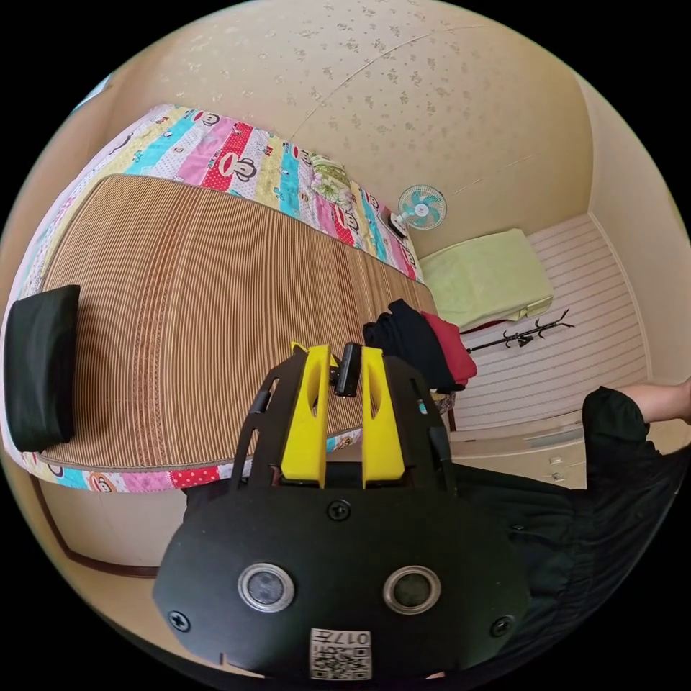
**How far back from the lens is the red garment, in centimetres? Number only.**
89.5

**Depth estimate for the spot at (304, 281), please. Measure in centimetres. Number only.**
68.3

**Which lies at the greater depth: the black pants at (403, 342) or the spot at (450, 194)?**
spot at (450, 194)

